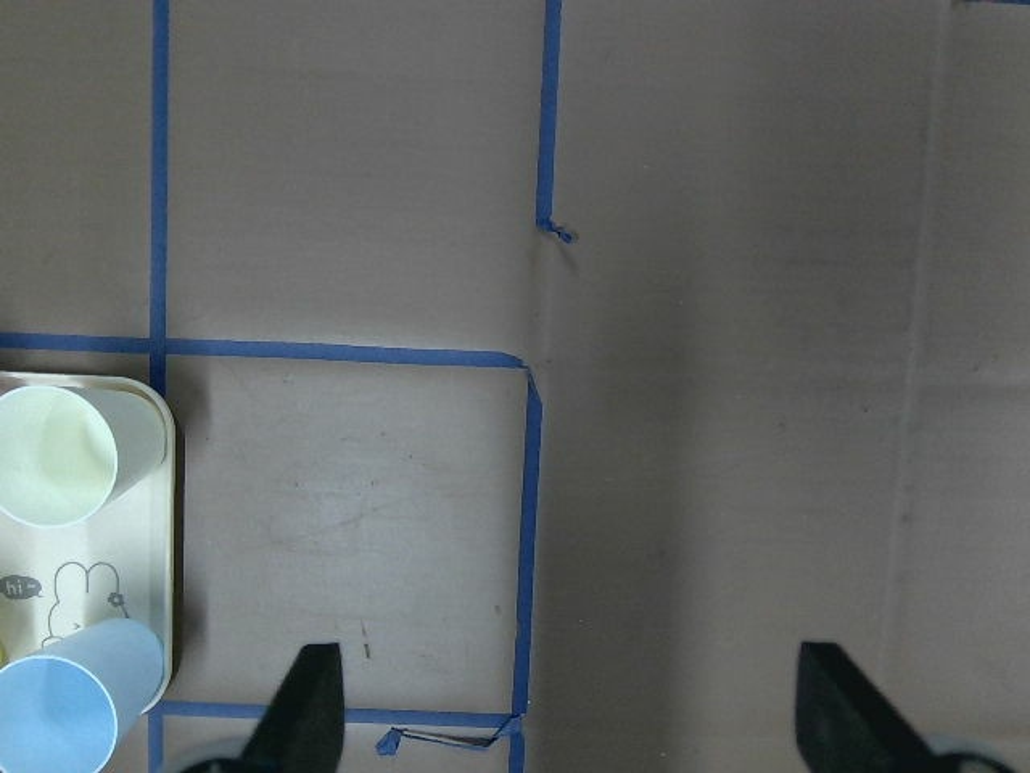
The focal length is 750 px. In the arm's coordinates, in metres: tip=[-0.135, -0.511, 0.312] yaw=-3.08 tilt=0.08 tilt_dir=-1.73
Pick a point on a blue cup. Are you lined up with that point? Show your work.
Blue cup: at (73, 715)
Spot straight below the gripper: (534, 461)
Offset right in the picture ≈ -0.288 m
Offset up in the picture ≈ -0.150 m
Picture right, in the arm's axes = (cos(yaw), sin(yaw)) = (cos(-3.08), sin(-3.08)) = (-0.998, -0.062)
Picture up, in the arm's axes = (-sin(yaw), cos(yaw)) = (0.062, -0.998)
Move = offset right × picture right + offset up × picture up = -0.288 × (-0.998, -0.062) + (-0.150) × (0.062, -0.998) = (0.278, 0.168) m
New position = tip + move = (-0.135, -0.511) + (0.278, 0.168) = (0.143, -0.343) m
Length of the move = √(0.278² + 0.168²) = 0.325 m
Lined up (within 0.02 m)? 0.325 ≥ 0.02, so no
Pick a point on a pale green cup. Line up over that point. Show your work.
Pale green cup: at (57, 456)
Spot straight below the gripper: (534, 461)
Offset right in the picture ≈ -0.293 m
Offset up in the picture ≈ 0.011 m
Picture right, in the arm's axes = (cos(yaw), sin(yaw)) = (cos(-3.08), sin(-3.08)) = (-0.998, -0.062)
Picture up, in the arm's axes = (-sin(yaw), cos(yaw)) = (0.062, -0.998)
Move = offset right × picture right + offset up × picture up = -0.293 × (-0.998, -0.062) + 0.011 × (0.062, -0.998) = (0.293, 0.007) m
New position = tip + move = (-0.135, -0.511) + (0.293, 0.007) = (0.158, -0.504) m
Length of the move = √(0.293² + 0.007²) = 0.293 m
Already lined up (within 0.02 m)? 0.293 ≥ 0.02, so no
